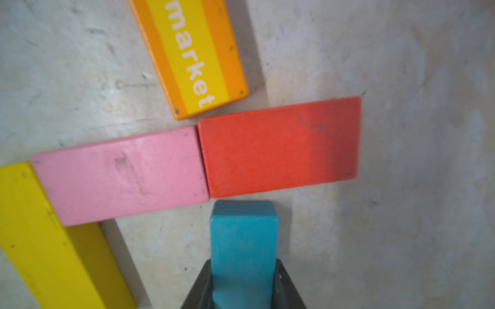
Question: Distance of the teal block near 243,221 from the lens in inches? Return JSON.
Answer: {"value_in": 2.9}

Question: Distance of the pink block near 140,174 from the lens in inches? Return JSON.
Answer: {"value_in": 2.6}

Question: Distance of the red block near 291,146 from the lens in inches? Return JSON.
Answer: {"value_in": 2.6}

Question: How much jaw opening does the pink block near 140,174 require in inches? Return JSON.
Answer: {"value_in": 1.1}

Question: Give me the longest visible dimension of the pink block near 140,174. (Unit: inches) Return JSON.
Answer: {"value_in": 2.4}

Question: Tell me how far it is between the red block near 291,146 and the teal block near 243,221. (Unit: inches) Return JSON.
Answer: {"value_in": 1.4}

